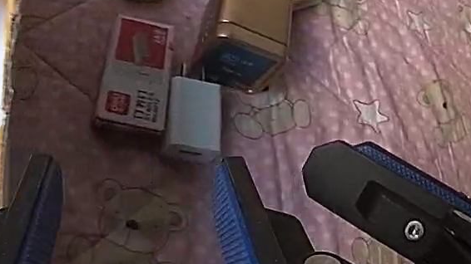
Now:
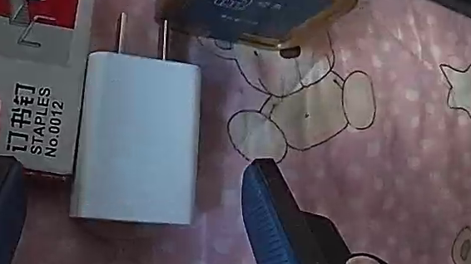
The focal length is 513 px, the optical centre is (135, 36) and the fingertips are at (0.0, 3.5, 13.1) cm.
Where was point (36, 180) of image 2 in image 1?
[146, 133]
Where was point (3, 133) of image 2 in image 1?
[132, 110]
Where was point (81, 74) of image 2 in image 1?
[167, 87]
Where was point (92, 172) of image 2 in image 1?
[174, 128]
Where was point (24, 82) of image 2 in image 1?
[141, 89]
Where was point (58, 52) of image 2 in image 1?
[157, 78]
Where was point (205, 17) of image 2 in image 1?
[221, 65]
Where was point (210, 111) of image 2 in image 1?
[225, 109]
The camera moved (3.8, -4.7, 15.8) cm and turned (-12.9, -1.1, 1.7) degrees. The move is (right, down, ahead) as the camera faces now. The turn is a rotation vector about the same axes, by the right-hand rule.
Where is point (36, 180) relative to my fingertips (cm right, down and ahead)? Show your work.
Same point in image 1: (146, 133)
Lens distortion: small
With the camera's turn undone = (146, 133) rotated by (12.9, 1.1, -1.7) degrees = (157, 16)
Parallax in y = 16 − 180 = -164 px
Pixels from centre = 16 − 36 = -20 px
Depth = (focal length × move down − pixels from centre × move ahead) / parallax = (513 × (-4.7) − (-20) × 15.8) / (-164) = (-2411.1 − (-316)) / (-164) = -2095.1 / (-164) = 12.8 cm
Right of the camera ≈ -2.6 cm
Down from the camera ≈ 3.7 cm
Offset = (right, down, depth) − fingertips = (-2.6, 3.7, 12.8) − (0.0, 3.5, 13.1) = (-2.6, 0.2, -0.3) cm
Between the fingers? maybe
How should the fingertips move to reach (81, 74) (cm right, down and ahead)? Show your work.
Same point in image 1: (167, 87)
Lens distortion: small
With the camera's turn undone = (167, 87) rotated by (12.9, 1.1, -1.7) degrees = (177, -30)
Parallax in y = -30 − 74 = -104 px
Pixels from centre = -30 − 36 = -66 px
Depth = (focal length × move down − pixels from centre × move ahead) / parallax = (513 × (-4.7) − (-66) × 15.8) / (-104) = (-2411.1 − (-1042.8)) / (-104) = -1368.3 / (-104) = 13.2 cm
Right of the camera = (x − centre x) × depth / focal length = (81 − 135) × 13.2 / 513 = -1.4 cm
Down from the camera = (y − centre y) × depth / focal length = (74 − 36) × 13.2 / 513 = 1.0 cm
Offset = (right, down, depth) − fingertips = (-1.4, 1.0, 13.2) − (0.0, 3.5, 13.1) = (-1.4, -2.5, 0.1) cm
Between the fingers? no
